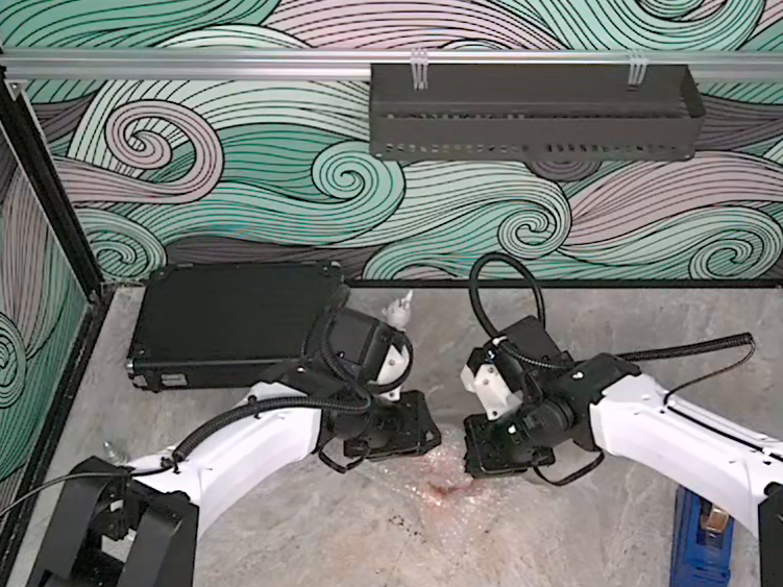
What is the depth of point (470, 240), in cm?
121.3
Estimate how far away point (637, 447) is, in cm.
62.4
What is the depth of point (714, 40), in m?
0.967
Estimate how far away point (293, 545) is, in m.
0.949
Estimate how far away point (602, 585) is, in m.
0.913
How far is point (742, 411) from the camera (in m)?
1.085
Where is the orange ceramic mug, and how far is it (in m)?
(439, 488), 0.882 m
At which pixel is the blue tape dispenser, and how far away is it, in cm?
(700, 568), 85.8 cm
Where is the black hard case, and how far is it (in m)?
(208, 312), 1.134 m
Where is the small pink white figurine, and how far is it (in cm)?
(397, 313), 109.8 cm
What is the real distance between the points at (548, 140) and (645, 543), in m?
0.516
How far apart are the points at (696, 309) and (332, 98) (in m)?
0.651
